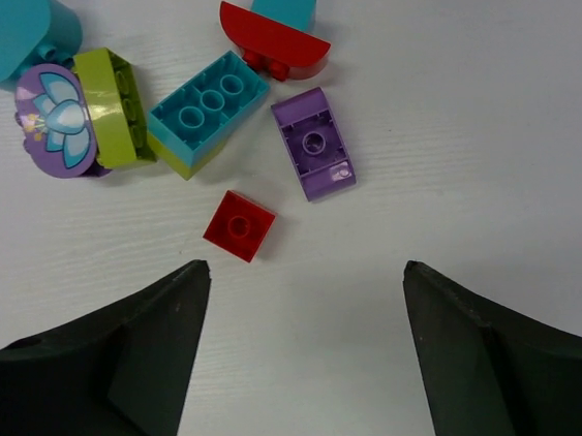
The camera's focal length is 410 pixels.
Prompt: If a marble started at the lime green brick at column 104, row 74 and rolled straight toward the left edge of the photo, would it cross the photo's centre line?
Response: no

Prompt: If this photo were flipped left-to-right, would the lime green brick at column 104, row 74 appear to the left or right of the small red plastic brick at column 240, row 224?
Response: right

